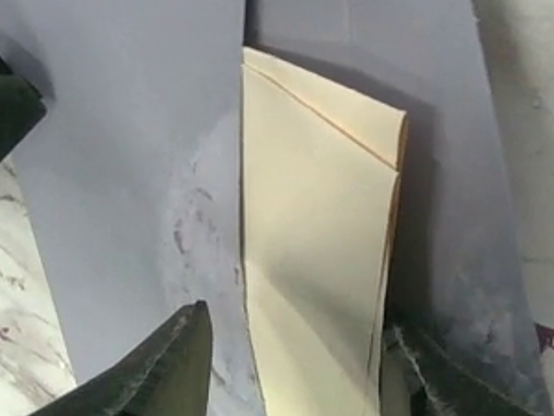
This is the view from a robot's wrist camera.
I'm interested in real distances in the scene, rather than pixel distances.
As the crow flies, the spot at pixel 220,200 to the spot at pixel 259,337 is 3.7 cm.
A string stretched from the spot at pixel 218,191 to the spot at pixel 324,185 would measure 3.2 cm.
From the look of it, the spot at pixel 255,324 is 17.6 cm from the camera.
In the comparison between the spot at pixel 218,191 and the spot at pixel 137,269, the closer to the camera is the spot at pixel 218,191.
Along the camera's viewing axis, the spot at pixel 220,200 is 16.5 cm out.
